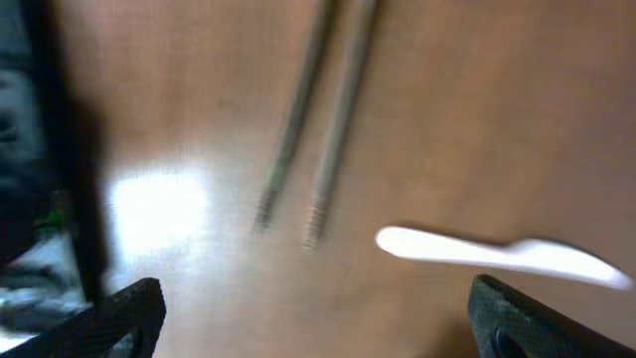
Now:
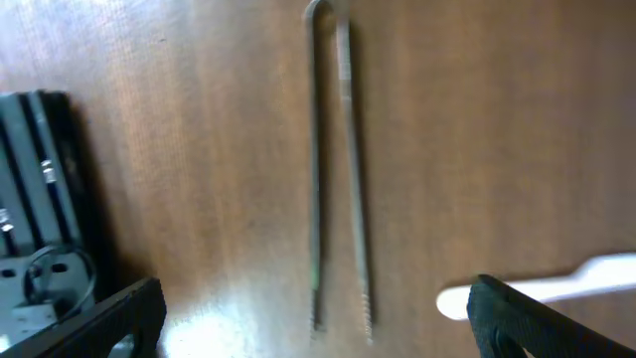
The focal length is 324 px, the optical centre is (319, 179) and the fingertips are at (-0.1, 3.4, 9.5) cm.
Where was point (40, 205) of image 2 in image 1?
out of view
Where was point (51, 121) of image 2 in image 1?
out of view
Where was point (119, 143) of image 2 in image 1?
out of view
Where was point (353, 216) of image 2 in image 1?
[329, 128]
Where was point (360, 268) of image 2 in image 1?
[317, 183]
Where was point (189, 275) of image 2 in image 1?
[143, 135]
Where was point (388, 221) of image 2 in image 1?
[362, 145]
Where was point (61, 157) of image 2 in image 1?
out of view
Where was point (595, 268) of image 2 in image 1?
[533, 249]
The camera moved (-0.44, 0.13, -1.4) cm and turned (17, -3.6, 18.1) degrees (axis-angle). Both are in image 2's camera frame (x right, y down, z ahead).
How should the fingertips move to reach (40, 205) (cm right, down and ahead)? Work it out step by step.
Match in image 1: out of view, so can't triangulate
Depth ≈ 20.3 cm
Right of the camera ≈ -17.8 cm
Down from the camera ≈ 1.6 cm
From the fingertips = (right, down, depth) - fingertips = (-17.8, 1.6, 20.3) - (-0.1, 3.4, 9.5) = (-17.7, -1.8, 10.8) cm
Is that point where the fingertips would close? no
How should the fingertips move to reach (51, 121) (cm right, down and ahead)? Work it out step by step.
Match in image 1: out of view, so can't triangulate
Depth ≈ 19.8 cm
Right of the camera ≈ -16.6 cm
Down from the camera ≈ -3.6 cm
From the fingertips = (right, down, depth) - fingertips = (-16.6, -3.6, 19.8) - (-0.1, 3.4, 9.5) = (-16.5, -7.0, 10.3) cm
Is that point where the fingertips would close? no
